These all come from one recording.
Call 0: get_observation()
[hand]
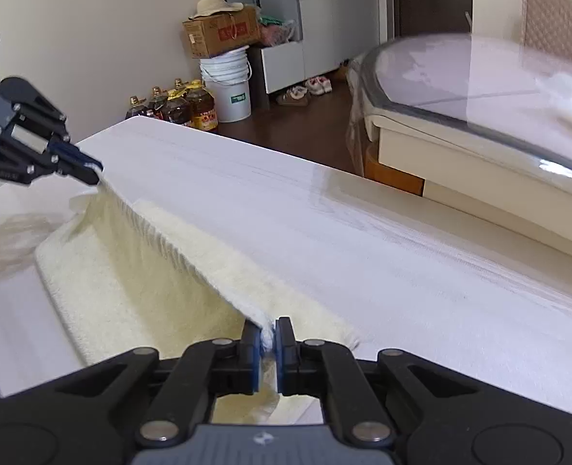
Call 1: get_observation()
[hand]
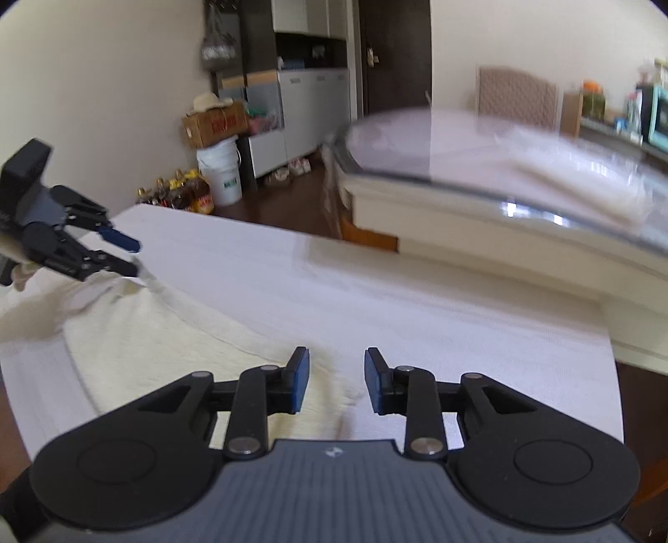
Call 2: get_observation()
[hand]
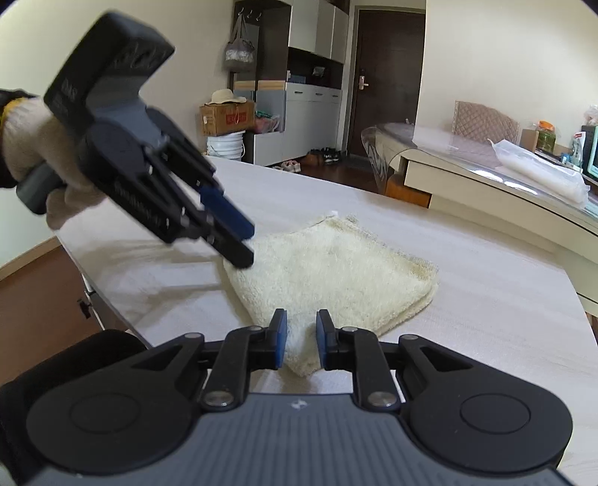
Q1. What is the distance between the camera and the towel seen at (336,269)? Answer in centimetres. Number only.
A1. 20.1

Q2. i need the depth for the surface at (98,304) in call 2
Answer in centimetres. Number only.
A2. 42.3

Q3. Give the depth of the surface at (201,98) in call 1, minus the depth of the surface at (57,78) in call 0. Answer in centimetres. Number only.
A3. 27.7

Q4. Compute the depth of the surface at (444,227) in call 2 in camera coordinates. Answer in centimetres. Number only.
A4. 34.4

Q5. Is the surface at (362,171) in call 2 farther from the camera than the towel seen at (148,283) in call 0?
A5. yes

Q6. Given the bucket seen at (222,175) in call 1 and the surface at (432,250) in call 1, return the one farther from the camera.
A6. bucket seen at (222,175) in call 1

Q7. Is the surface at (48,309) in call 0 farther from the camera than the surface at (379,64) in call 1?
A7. no

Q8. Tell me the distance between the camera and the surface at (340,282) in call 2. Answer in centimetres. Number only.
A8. 18.8

